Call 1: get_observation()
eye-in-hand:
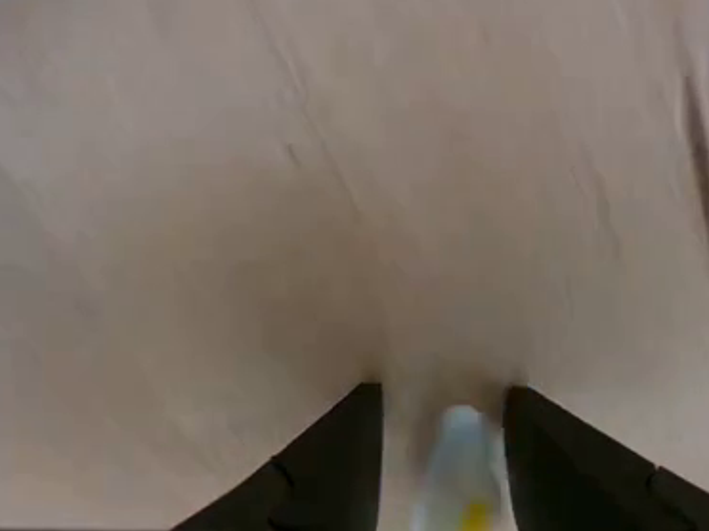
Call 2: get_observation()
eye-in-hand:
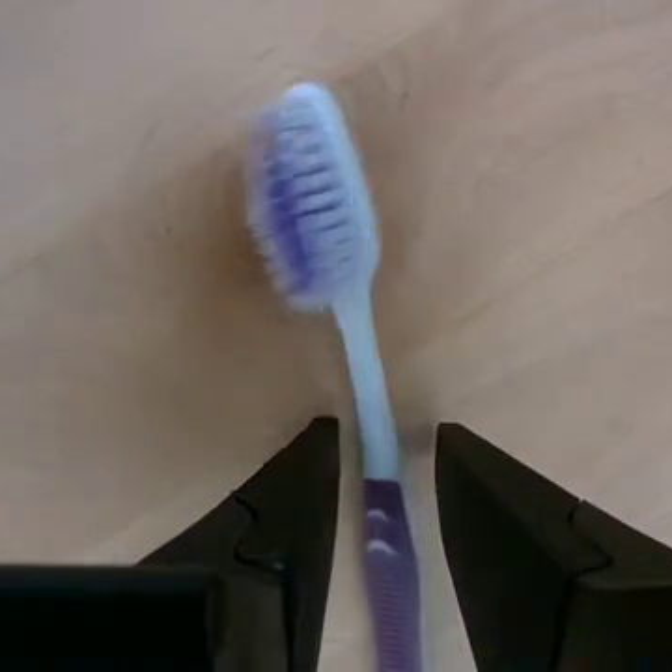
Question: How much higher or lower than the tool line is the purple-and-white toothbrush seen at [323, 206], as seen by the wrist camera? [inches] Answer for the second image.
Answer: up: 1.7 inches

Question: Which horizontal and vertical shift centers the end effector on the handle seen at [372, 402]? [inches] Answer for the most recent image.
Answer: left: 0.1 inches; up: 0.5 inches

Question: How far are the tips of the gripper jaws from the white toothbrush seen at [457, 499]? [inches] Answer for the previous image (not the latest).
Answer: 0.8 inches

